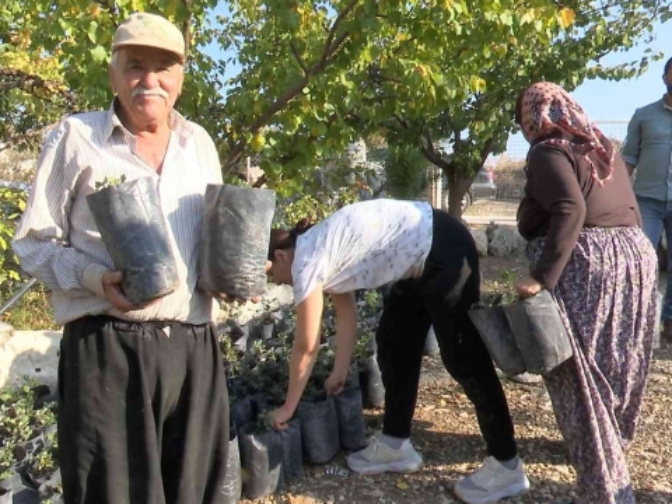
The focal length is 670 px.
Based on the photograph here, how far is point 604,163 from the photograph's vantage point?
7.69 feet

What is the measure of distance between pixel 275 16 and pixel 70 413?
2133 millimetres

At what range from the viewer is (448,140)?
324 inches

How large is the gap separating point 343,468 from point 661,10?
7160mm

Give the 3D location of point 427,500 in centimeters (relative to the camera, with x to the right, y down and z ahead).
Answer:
(36, 98, 267)

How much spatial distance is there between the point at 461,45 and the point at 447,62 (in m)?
0.13

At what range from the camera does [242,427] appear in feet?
9.14

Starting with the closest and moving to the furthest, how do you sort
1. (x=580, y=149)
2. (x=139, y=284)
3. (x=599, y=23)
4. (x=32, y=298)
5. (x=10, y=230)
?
(x=139, y=284) < (x=580, y=149) < (x=10, y=230) < (x=32, y=298) < (x=599, y=23)

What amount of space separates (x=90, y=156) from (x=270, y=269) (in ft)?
3.14

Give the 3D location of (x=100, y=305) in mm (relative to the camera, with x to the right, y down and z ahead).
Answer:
(-545, 125, 1521)

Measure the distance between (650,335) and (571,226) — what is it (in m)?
0.62

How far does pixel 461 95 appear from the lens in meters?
3.76

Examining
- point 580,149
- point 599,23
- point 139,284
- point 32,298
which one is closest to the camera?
point 139,284

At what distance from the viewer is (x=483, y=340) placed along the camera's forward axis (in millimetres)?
2387

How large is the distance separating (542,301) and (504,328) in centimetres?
16

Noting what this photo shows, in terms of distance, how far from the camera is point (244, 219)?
5.29 ft

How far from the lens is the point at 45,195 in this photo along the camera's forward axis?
4.93ft

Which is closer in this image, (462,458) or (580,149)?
(580,149)

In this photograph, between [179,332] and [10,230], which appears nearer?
[179,332]

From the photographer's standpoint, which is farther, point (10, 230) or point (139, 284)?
point (10, 230)

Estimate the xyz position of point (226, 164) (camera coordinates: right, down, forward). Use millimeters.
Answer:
(-579, -460, 3505)

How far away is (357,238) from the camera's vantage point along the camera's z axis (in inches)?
92.5

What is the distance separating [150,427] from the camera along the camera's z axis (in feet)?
5.22
